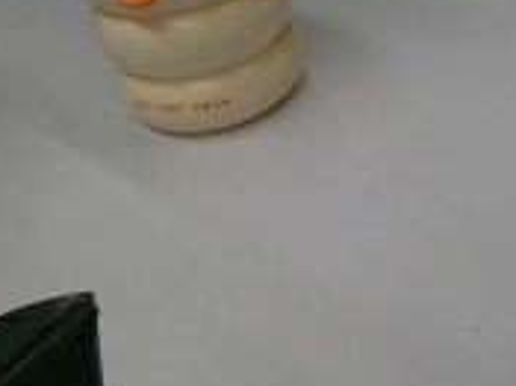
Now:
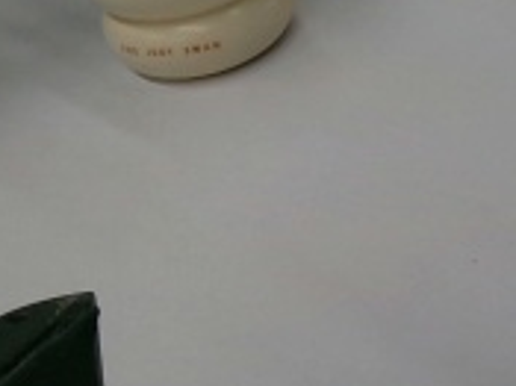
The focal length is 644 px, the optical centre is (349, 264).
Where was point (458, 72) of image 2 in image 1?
[463, 134]
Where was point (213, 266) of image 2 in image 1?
[219, 328]
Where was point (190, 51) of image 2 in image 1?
[200, 108]
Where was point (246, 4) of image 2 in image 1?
[256, 63]
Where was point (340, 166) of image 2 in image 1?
[346, 227]
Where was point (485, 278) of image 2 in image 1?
[488, 348]
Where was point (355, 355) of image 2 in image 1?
out of view
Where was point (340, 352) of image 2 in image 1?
out of view
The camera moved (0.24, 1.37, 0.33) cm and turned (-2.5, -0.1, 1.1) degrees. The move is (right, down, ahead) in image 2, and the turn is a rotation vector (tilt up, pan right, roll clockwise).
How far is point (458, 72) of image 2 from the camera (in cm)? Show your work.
Same point in image 1: (463, 134)
Lens distortion: small
Without the rotation = (463, 134) rotated by (2.5, 0.1, -1.1) degrees = (462, 102)
Disparity in y = 102 - 72 = 30 px
Pixels from centre = 102 - 264 = -162 px
Depth = (focal length * move down - pixels from centre * move ahead) / disparity = (644 * 1.37 - (-162) * 0.33) / 30 = (882.28 - (-53.46)) / 30 = 935.74 / 30 = 31.2 cm
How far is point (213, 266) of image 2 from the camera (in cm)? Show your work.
Same point in image 1: (219, 328)
Lens distortion: small
Without the rotation = (219, 328) rotated by (2.5, 0.1, -1.1) degrees = (222, 302)
Disparity in y = 302 - 266 = 36 px
Pixels from centre = 302 - 264 = 38 px
Depth = (focal length * move down - pixels from centre * move ahead) / disparity = (644 * 1.37 - 38 * 0.33) / 36 = (882.28 - 12.54) / 36 = 869.74 / 36 = 24.2 cm
